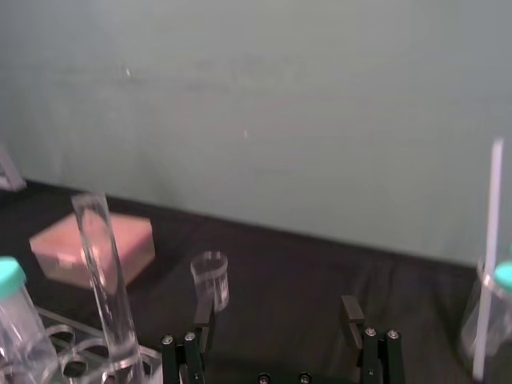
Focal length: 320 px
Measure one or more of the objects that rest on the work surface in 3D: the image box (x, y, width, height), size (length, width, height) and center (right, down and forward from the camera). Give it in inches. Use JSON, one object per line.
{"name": "small clear plastic cup", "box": [190, 251, 40, 61], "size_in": [1.5, 1.5, 2.1], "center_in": [-1.9, 3.9, 13.4]}

